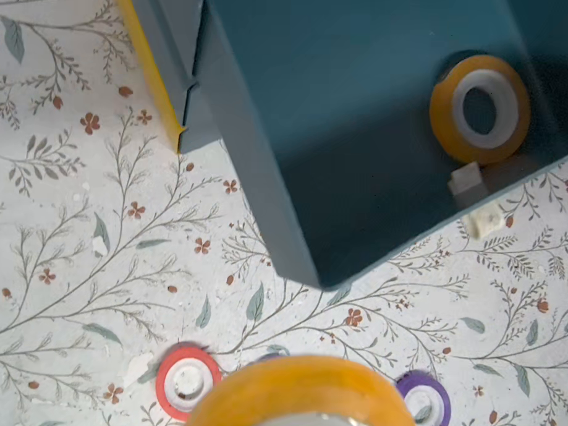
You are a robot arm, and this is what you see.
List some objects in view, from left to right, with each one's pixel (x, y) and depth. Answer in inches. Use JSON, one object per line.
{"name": "red tape roll", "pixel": [180, 353], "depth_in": 13.3}
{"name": "small white cube", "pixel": [486, 219], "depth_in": 15.0}

